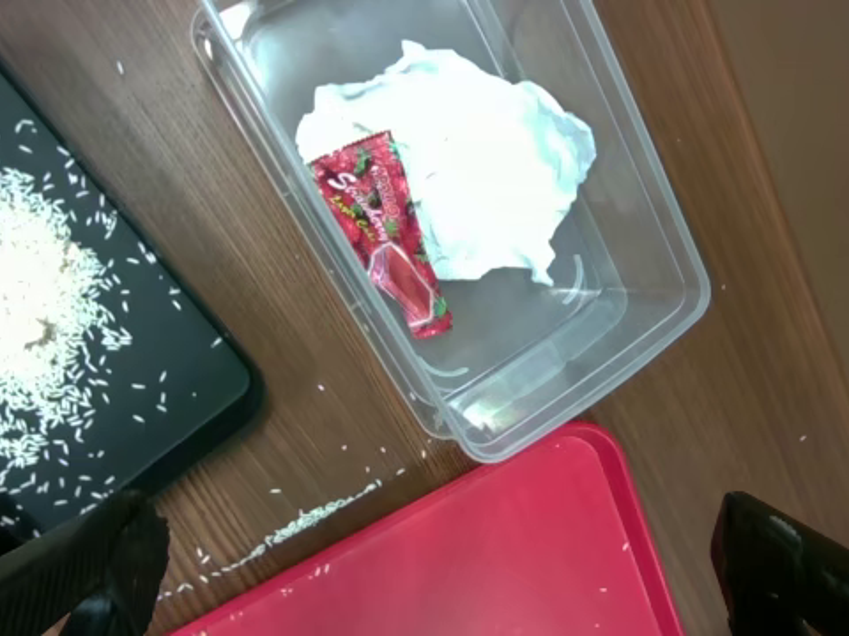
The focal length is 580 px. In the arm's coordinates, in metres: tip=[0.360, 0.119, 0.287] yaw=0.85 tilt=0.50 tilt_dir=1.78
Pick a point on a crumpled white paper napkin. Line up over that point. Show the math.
Crumpled white paper napkin: at (483, 168)
Spot straight below the gripper: (297, 342)
Offset right in the image ≈ 0.122 m
Offset up in the image ≈ 0.119 m
Image right, in the arm's axes = (cos(yaw), sin(yaw)) = (cos(0.85), sin(0.85)) = (0.660, 0.751)
Image up, in the arm's axes = (-sin(yaw), cos(yaw)) = (-0.751, 0.660)
Move = offset right × image right + offset up × image up = 0.122 × (0.660, 0.751) + 0.119 × (-0.751, 0.660) = (-0.009, 0.170) m
New position = tip + move = (0.360, 0.119) + (-0.009, 0.170) = (0.351, 0.289) m
Length of the move = √((-0.009)² + 0.170²) = 0.170 m
Lined up already (within 0.02 m)? 0.170 ≥ 0.02, so no
